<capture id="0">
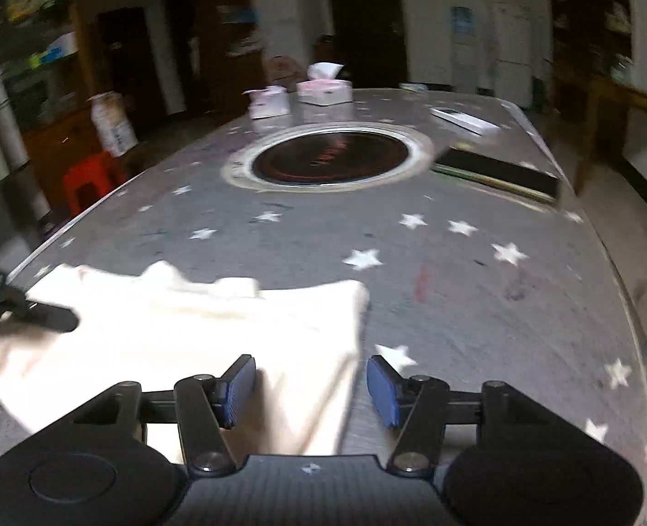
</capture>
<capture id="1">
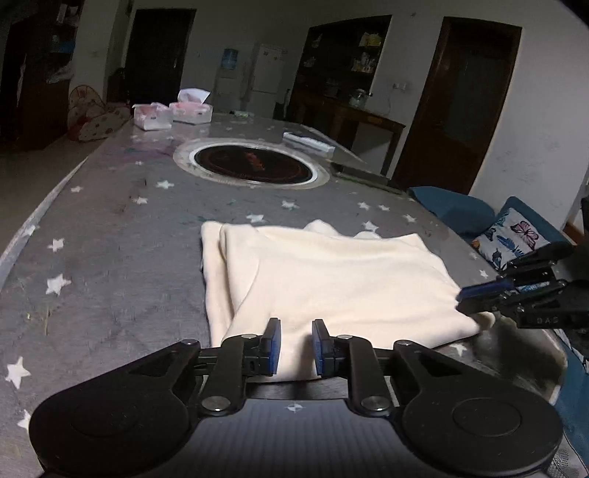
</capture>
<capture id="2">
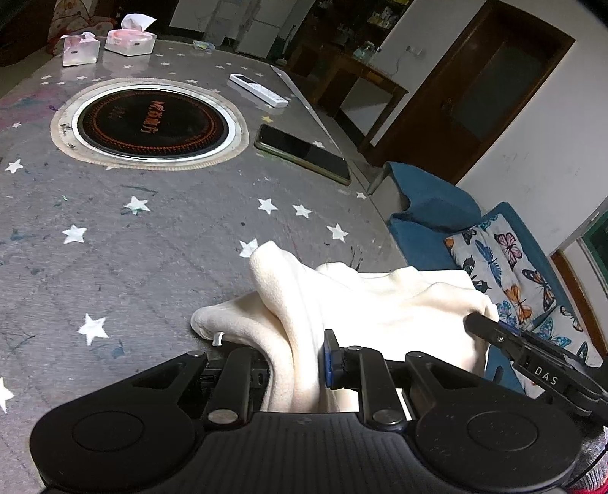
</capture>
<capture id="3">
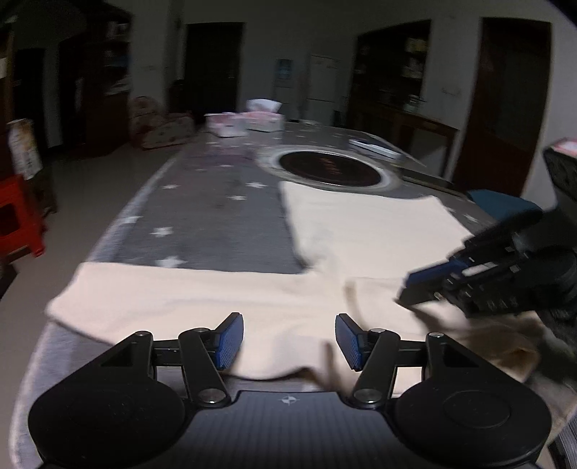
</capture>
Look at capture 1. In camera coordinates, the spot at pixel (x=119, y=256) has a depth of 8.4 inches.
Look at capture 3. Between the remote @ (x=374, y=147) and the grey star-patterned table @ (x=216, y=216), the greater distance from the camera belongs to the remote.
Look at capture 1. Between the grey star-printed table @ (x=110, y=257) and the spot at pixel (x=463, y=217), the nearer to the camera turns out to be the grey star-printed table @ (x=110, y=257).
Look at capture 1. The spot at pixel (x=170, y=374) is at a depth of 2.6 inches.
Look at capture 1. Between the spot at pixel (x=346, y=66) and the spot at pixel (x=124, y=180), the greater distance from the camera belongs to the spot at pixel (x=346, y=66).
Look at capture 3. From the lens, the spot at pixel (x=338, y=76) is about 153.8 inches away.
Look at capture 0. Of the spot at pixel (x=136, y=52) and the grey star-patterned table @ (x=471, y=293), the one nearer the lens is the grey star-patterned table @ (x=471, y=293).
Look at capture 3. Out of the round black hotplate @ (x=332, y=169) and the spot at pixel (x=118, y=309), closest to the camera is the spot at pixel (x=118, y=309).
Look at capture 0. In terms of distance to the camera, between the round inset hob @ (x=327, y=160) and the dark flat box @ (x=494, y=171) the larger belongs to the round inset hob.
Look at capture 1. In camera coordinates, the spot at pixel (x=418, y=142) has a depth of 86.9 inches.
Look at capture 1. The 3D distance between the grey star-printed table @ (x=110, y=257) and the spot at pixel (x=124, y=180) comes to 7.6 inches.
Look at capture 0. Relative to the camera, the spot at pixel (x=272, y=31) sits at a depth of 136.9 inches.
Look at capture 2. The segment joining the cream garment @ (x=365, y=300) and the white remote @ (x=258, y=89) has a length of 20.8 inches.
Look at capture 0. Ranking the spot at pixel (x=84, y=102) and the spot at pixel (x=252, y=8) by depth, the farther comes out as the spot at pixel (x=252, y=8).
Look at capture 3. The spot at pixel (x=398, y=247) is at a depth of 11.8 inches.
